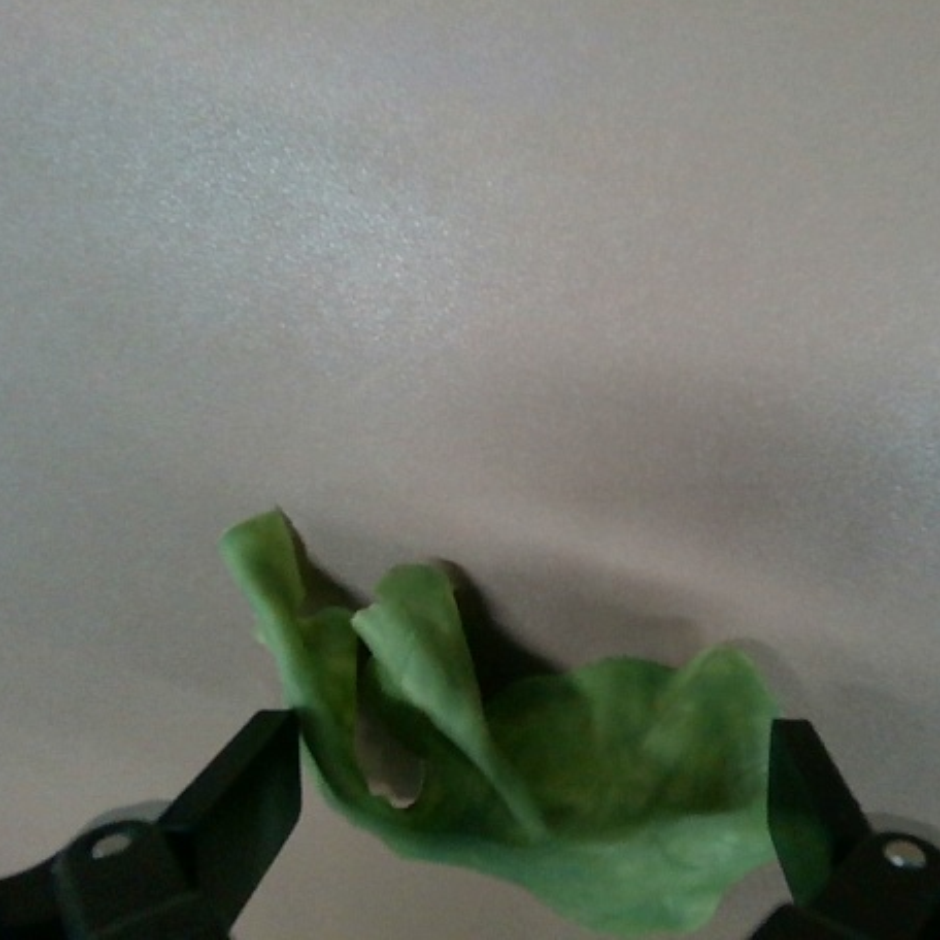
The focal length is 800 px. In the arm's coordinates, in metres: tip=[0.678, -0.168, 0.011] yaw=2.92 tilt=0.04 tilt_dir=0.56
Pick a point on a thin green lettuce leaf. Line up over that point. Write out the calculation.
Thin green lettuce leaf: pixel (605, 786)
Spot straight below the gripper: (535, 756)
Error right in the image ≈ 0.015 m
Error up in the image ≈ -0.002 m
Image right, in the arm's axes = (cos(yaw), sin(yaw)) = (cos(2.92), sin(2.92)) = (-0.976, 0.220)
Image up, in the arm's axes = (-sin(yaw), cos(yaw)) = (-0.220, -0.976)
Move = error right · image right + error up · image up = 0.015 · (-0.976, 0.220) + (-0.002) · (-0.220, -0.976) = (-0.014, 0.005) m
Target = tip + move = (0.678, -0.168) + (-0.014, 0.005) = (0.664, -0.163) m
Distance to move = √((-0.014)² + 0.005²) = 0.015 m
Lined up to begin with (within 0.02 m)? 0.015 < 0.02, so yes
